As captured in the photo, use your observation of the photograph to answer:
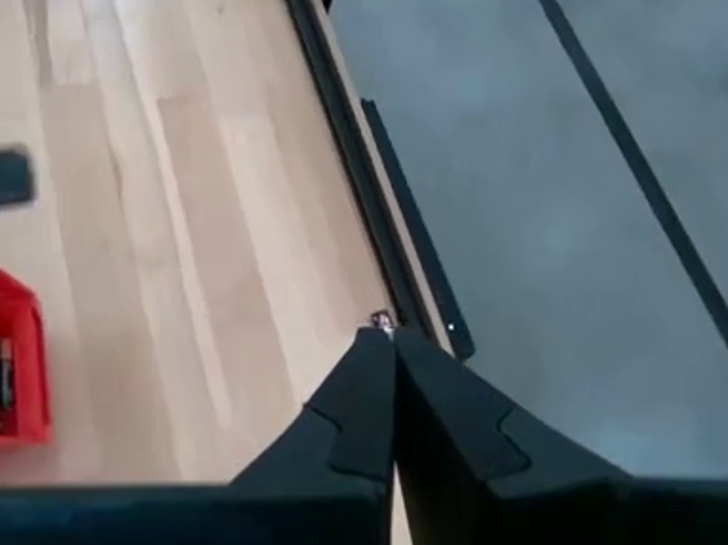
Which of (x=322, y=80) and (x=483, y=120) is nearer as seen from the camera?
(x=322, y=80)

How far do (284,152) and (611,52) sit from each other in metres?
1.88

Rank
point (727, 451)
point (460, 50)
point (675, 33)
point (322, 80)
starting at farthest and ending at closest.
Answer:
point (675, 33) → point (460, 50) → point (727, 451) → point (322, 80)

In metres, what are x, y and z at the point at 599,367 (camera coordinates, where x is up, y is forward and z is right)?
(-0.237, 1.588, 0.588)

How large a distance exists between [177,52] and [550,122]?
1.53 m

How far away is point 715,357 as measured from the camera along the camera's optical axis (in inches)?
66.79

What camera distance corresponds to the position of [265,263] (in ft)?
1.64

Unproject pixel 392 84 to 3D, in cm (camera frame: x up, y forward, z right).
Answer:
(53.8, 175.4, 7.9)

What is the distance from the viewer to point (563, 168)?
1.81 m

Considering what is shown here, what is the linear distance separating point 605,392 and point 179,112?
1.35 meters

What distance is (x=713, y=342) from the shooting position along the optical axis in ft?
5.62

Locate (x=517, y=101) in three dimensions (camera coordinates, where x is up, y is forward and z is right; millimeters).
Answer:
(514, 1864, 459)

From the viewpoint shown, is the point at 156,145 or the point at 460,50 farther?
the point at 460,50

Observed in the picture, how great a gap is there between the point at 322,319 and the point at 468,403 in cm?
42.0

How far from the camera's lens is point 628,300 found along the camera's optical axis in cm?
169.1

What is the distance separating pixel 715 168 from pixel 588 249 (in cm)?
61.9

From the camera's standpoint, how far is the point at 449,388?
82 mm

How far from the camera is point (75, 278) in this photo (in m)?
0.45

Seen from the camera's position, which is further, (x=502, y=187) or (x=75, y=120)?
(x=502, y=187)

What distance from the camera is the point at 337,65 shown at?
0.58 meters

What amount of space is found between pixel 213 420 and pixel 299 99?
0.985 ft

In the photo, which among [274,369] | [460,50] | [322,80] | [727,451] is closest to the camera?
[274,369]

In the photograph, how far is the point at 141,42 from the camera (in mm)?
544
